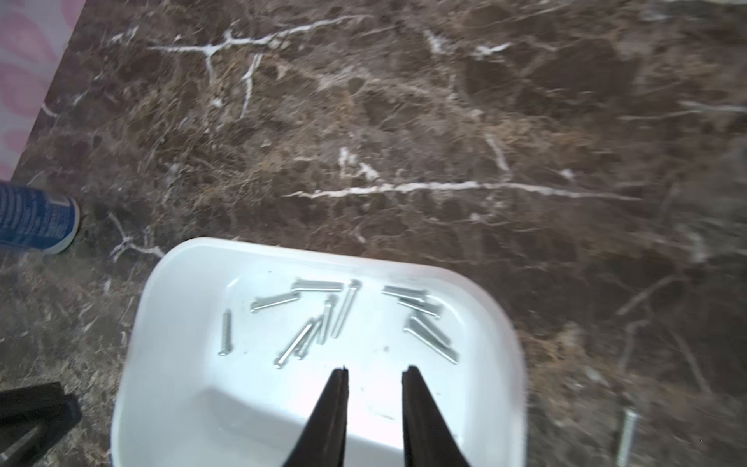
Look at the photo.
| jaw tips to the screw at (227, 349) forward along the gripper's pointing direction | 10.1 cm. |
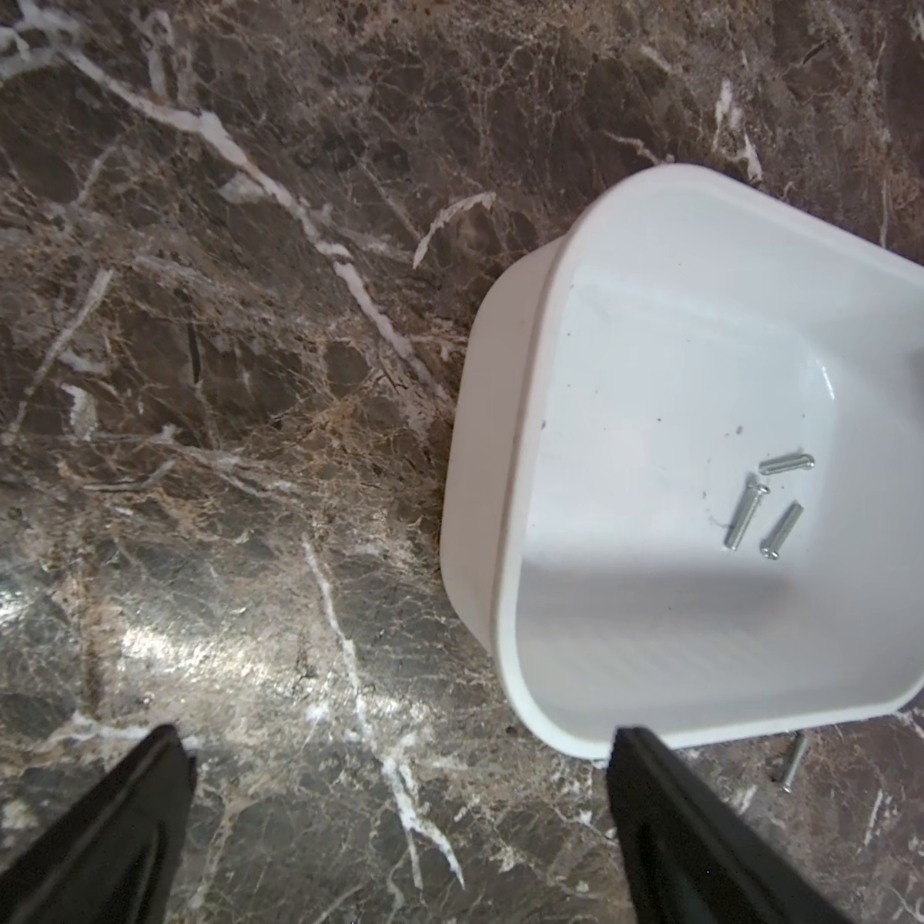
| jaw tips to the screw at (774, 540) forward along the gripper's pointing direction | 15.8 cm. |
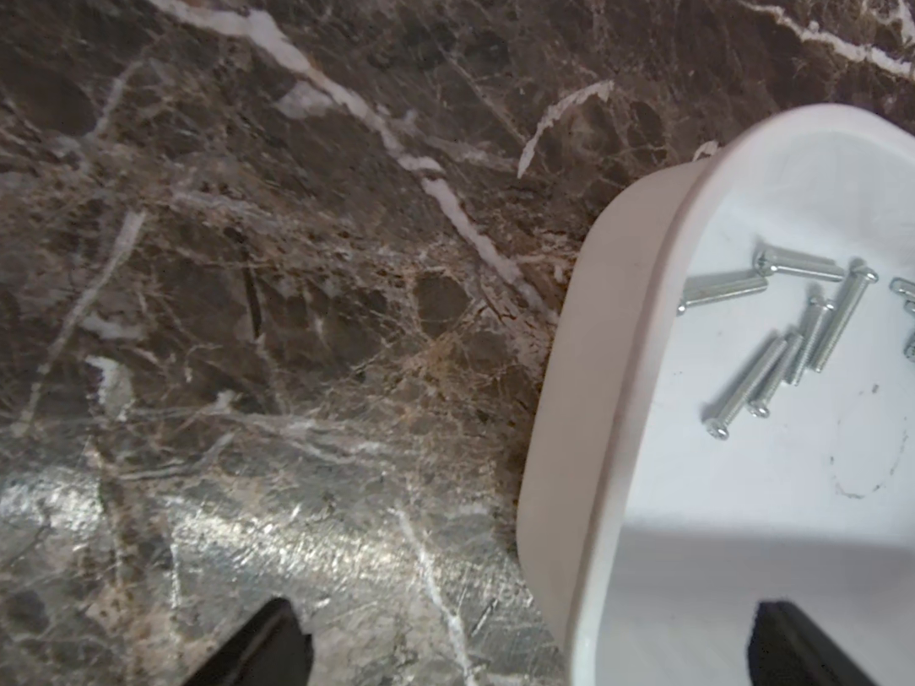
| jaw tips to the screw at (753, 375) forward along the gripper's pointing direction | 11.4 cm. |
